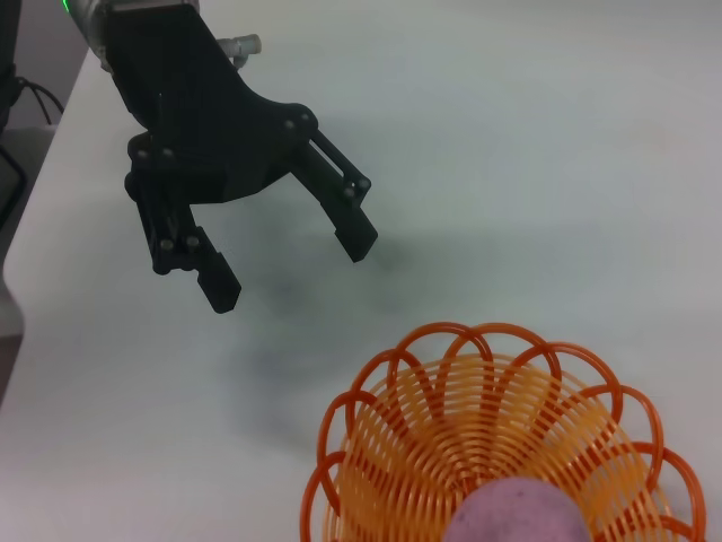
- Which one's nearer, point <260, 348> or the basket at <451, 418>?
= basket at <451, 418>
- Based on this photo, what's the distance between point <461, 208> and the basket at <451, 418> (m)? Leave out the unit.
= 0.165
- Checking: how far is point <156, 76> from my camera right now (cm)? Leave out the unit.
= 30.1
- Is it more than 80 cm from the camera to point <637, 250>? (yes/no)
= No
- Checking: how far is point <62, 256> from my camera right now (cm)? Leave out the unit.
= 38.5
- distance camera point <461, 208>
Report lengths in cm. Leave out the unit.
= 40.9
